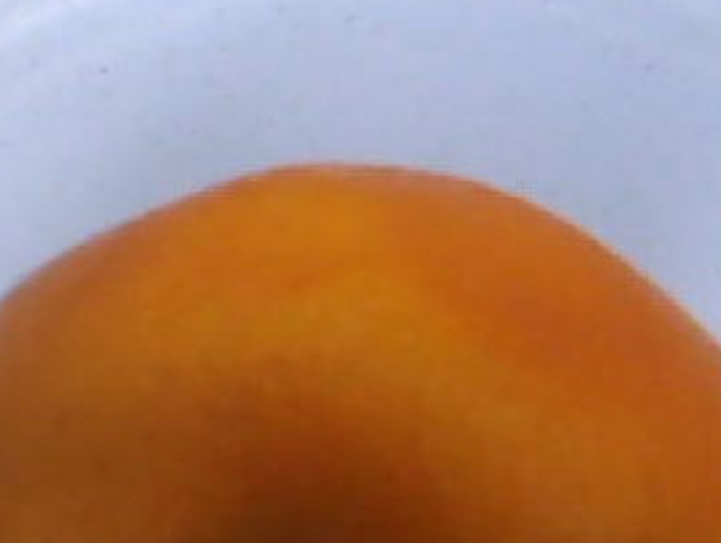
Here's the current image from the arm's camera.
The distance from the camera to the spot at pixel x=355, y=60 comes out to 7 inches.
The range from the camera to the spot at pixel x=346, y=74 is 7 inches.
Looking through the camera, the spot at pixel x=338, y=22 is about 7 inches away.
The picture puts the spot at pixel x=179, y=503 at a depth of 3 inches.
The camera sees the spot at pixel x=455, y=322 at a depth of 3 inches.
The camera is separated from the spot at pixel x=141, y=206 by 7 inches.
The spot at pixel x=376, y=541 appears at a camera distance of 3 inches.
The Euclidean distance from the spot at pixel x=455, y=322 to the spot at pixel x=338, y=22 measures 4 inches.
